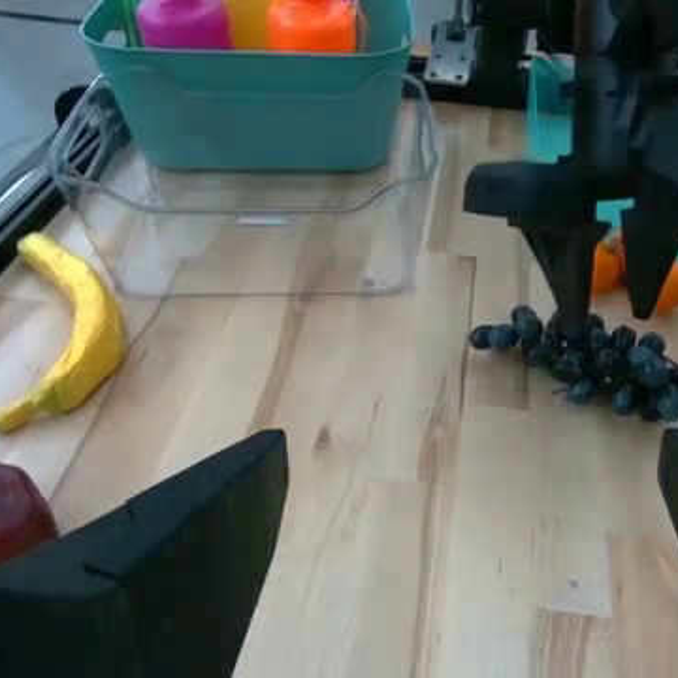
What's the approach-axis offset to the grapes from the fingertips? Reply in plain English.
In the pointing direction, the distance still to close between the jaws and the grapes is 27 cm.
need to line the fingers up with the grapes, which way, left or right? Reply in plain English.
To reach the grapes, the hand has to go right.
